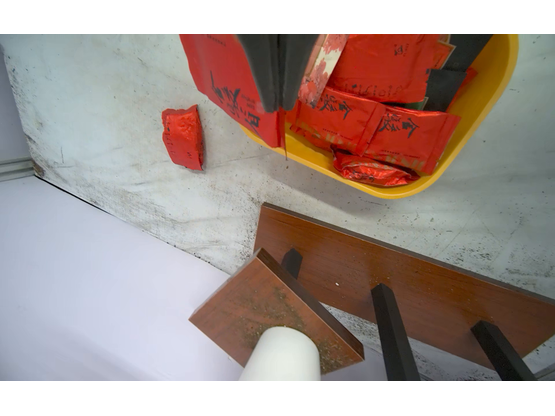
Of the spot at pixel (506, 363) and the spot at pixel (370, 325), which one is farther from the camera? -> The spot at pixel (370, 325) is more distant.
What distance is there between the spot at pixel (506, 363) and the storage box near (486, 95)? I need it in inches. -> That's roughly 12.4 inches.
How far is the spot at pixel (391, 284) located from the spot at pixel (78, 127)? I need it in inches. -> My estimate is 25.5 inches.
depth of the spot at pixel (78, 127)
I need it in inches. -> It's about 15.3 inches away.
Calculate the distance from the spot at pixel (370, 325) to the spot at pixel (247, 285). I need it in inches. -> ~12.4 inches
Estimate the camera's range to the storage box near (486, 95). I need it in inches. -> Close to 6.9 inches.
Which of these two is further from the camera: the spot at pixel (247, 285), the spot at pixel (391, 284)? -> The spot at pixel (391, 284).
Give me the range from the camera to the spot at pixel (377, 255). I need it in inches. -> That's 12.1 inches.
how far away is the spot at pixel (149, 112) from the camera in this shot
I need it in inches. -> Roughly 13.1 inches from the viewpoint.
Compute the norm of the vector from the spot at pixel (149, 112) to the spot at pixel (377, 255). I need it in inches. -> approx 17.3 inches
